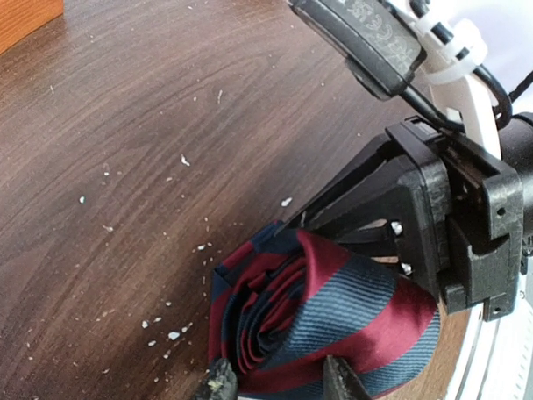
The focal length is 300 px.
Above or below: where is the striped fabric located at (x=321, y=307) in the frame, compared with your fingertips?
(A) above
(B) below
(A)

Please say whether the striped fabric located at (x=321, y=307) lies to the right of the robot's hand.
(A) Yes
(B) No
(A)

